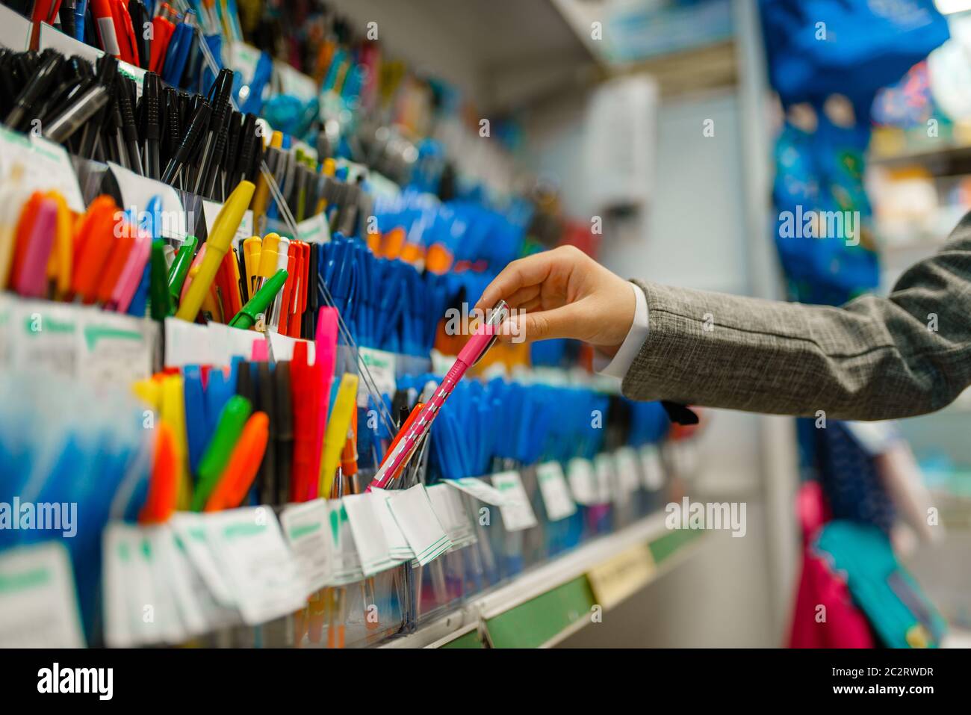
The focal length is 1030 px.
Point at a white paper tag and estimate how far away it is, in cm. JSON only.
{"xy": [256, 562], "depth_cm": 54.3}
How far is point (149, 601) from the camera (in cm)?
50.5
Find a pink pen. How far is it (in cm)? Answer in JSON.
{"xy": [323, 385], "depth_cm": 60.9}
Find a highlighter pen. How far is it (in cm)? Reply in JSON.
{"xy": [216, 249], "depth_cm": 64.2}
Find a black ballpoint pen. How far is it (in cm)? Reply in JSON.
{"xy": [214, 133], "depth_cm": 73.1}
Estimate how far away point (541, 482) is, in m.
0.915
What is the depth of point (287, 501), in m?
0.589
